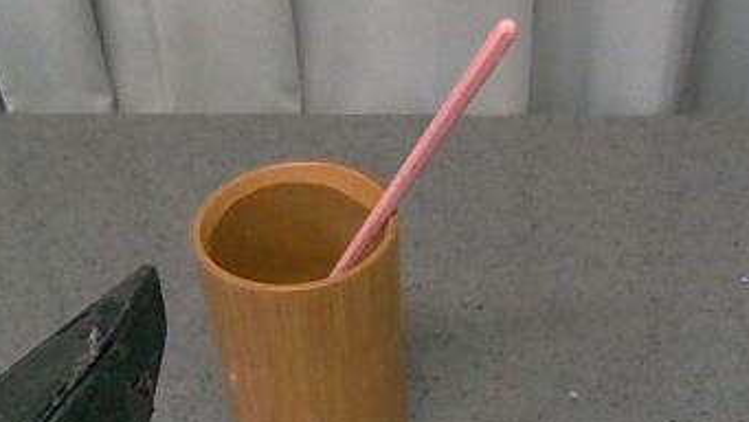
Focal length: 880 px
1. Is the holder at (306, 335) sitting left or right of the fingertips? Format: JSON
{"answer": "left"}
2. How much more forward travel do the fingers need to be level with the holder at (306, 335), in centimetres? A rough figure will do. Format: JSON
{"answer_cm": 16}
